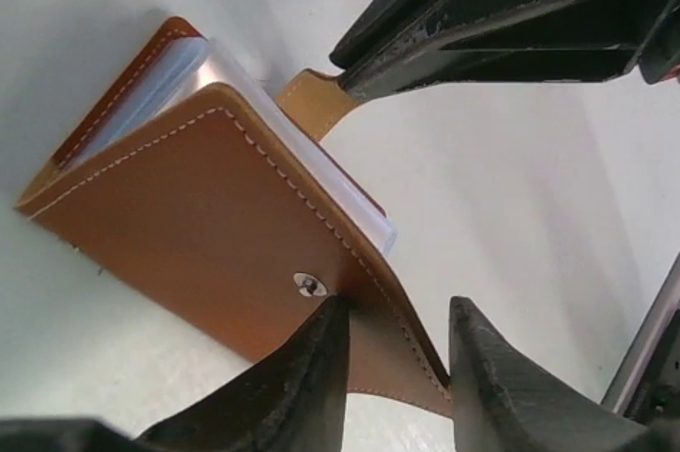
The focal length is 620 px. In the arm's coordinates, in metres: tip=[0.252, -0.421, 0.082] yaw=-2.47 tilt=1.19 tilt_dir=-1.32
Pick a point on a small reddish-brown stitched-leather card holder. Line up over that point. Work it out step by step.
Small reddish-brown stitched-leather card holder: at (192, 205)
Going straight down, the gripper lands at: (397, 308)
Error right in the image ≈ -0.044 m
Error up in the image ≈ 0.022 m
Image right, in the arm's axes = (cos(yaw), sin(yaw)) = (cos(-2.47), sin(-2.47)) = (-0.783, -0.622)
Image up, in the arm's axes = (-sin(yaw), cos(yaw)) = (0.622, -0.783)
Move = error right * image right + error up * image up = -0.044 * (-0.783, -0.622) + 0.022 * (0.622, -0.783) = (0.048, 0.010) m
Target = tip + move = (0.252, -0.421) + (0.048, 0.010) = (0.300, -0.411) m
Distance to move = sqrt(0.048^2 + 0.010^2) = 0.049 m
Already lined up (within 0.02 m)? 0.049 >= 0.02, so no
